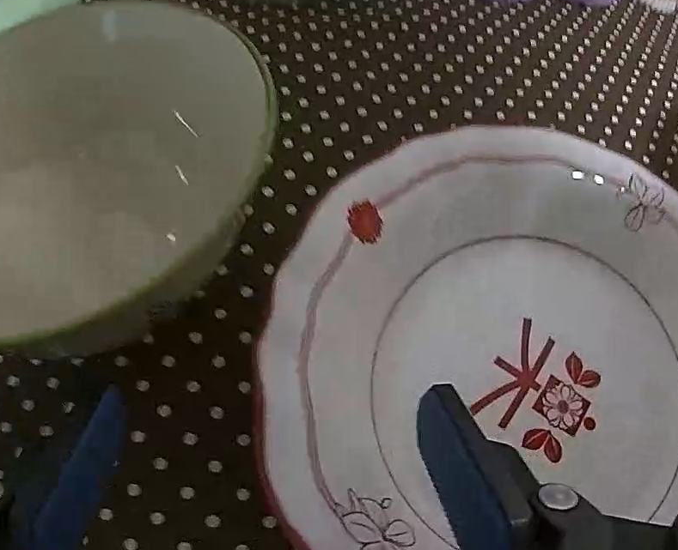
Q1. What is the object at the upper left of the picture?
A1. It is a bowl with a pale inside and a green rim.

Q2. What depth would a depth sensor at the camera report for the grey-green bowl at (x=66, y=174)? No need to be exact.
A2. 6 in

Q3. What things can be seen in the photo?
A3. A bowl, a decorated plate, a polka-dot surface, gripper jaws

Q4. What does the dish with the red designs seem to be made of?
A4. It seems to be made of glazed ceramic or a similar glossy material.

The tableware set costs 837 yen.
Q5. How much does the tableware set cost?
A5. 837 yen

